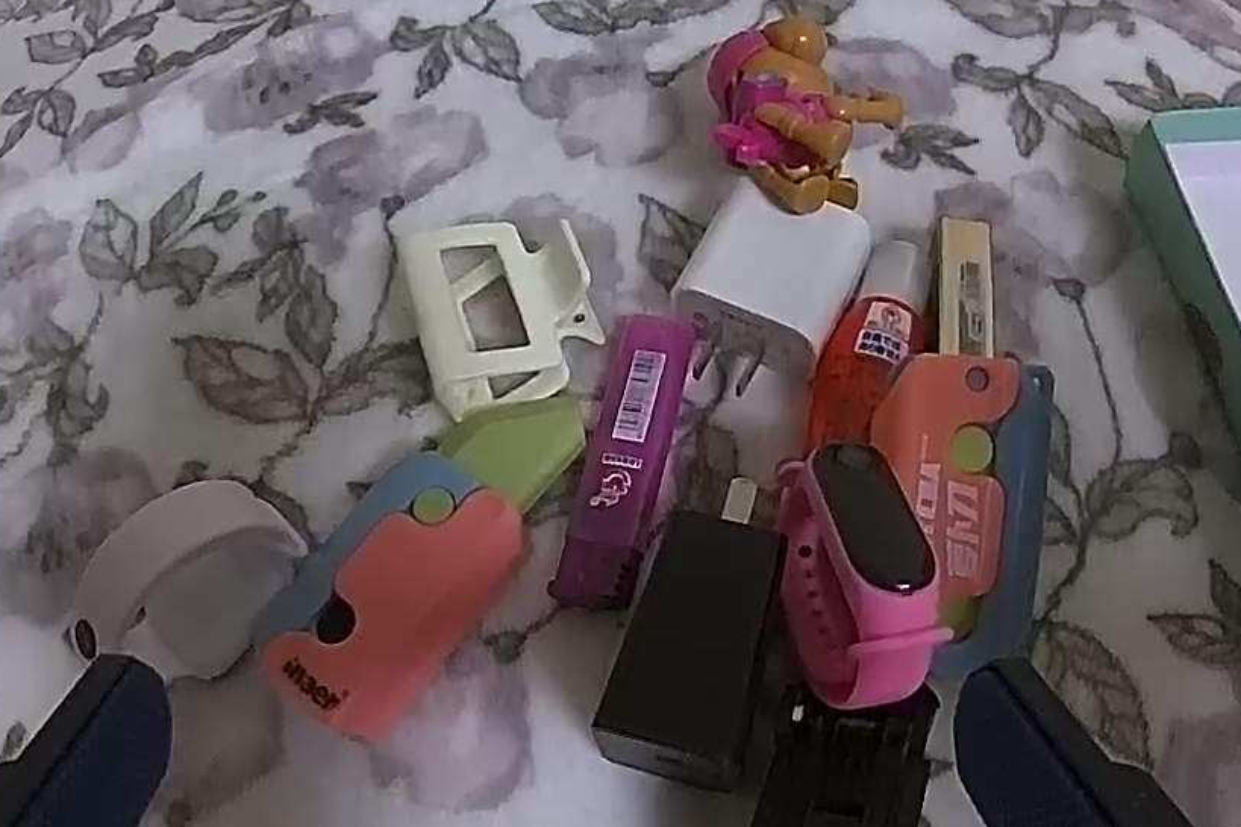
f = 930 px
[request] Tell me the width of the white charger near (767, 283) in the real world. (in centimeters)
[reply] Maybe 4.2 centimeters.
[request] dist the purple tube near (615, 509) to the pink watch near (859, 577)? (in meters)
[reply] Looks like 0.078 meters.
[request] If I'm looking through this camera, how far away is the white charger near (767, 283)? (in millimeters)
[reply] Its depth is about 233 millimeters.
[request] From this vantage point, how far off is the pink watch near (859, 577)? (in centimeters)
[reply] Roughly 16.1 centimeters from the viewpoint.
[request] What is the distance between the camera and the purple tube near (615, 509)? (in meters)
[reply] That's 0.227 meters.
